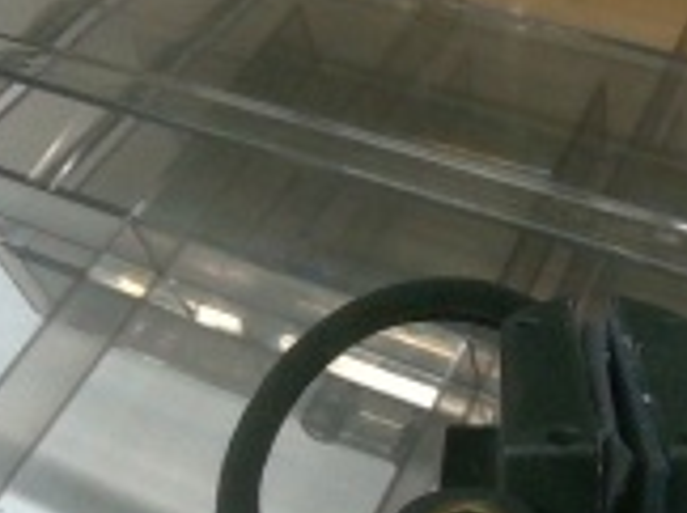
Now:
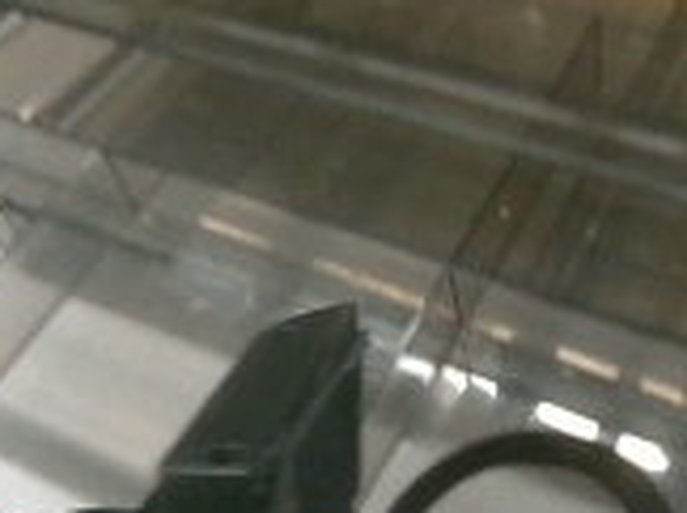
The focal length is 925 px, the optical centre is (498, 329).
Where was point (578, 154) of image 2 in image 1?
[590, 234]
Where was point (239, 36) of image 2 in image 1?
[260, 112]
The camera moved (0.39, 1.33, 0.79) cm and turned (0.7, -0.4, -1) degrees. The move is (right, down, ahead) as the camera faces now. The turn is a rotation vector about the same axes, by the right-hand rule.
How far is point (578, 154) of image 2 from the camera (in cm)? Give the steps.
In image 1: (590, 234)
Lens distortion: small
Without the rotation = (590, 234) rotated by (-0.7, 0.4, 1) degrees = (598, 247)
Disparity in y = 247 - 154 = 93 px
Pixels from centre = 247 - 329 = -82 px
Depth = (focal length * move down - pixels from centre * move ahead) / disparity = (925 * 1.33 - (-82) * 0.79) / 93 = (1230.25 - (-64.78)) / 93 = 1295.03 / 93 = 13.9 cm
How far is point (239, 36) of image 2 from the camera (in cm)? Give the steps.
In image 1: (260, 112)
Lens distortion: small
Without the rotation = (260, 112) rotated by (-0.7, 0.4, 1) degrees = (271, 120)
Disparity in y = 120 - 36 = 84 px
Pixels from centre = 120 - 329 = -209 px
Depth = (focal length * move down - pixels from centre * move ahead) / disparity = (925 * 1.33 - (-209) * 0.79) / 84 = (1230.25 - (-165.11)) / 84 = 1395.36 / 84 = 16.6 cm
